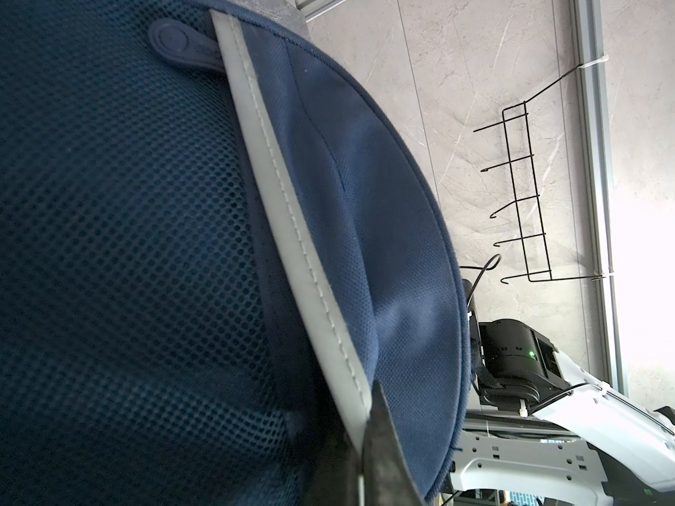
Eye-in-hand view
Question: Which is farther out, the spot at pixel (616, 345) or the spot at pixel (666, 64)?
Answer: The spot at pixel (616, 345) is farther.

Question: In terms of distance from the camera, by what margin does the spot at pixel (401, 51) exceed the spot at pixel (123, 50) in cm?
Answer: The spot at pixel (401, 51) sits 50.4 centimetres further back.

Question: Determine the distance from the spot at pixel (660, 269) to the spot at pixel (244, 479). Answer in cm.
Answer: roughly 78.7 centimetres

Question: Is it the spot at pixel (45, 115) or the spot at pixel (660, 269) that's closer to the camera?
Answer: Pretty sure it's the spot at pixel (45, 115).

